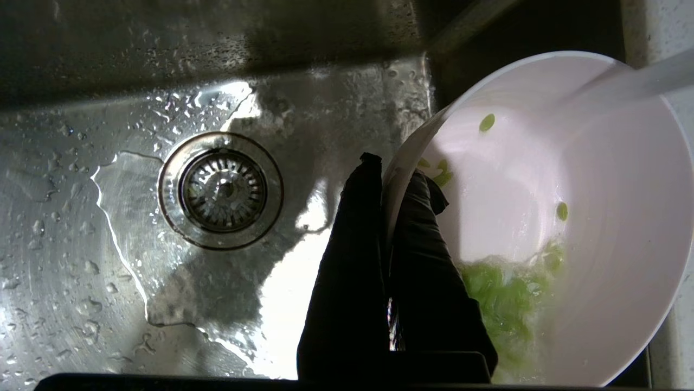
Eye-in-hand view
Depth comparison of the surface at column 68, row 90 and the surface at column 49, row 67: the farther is the surface at column 68, row 90.
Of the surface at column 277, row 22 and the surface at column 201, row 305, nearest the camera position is the surface at column 277, row 22.
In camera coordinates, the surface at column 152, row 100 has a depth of 33 centimetres.
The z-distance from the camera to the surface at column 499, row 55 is 27 centimetres.
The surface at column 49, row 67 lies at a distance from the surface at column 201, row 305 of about 24 centimetres.
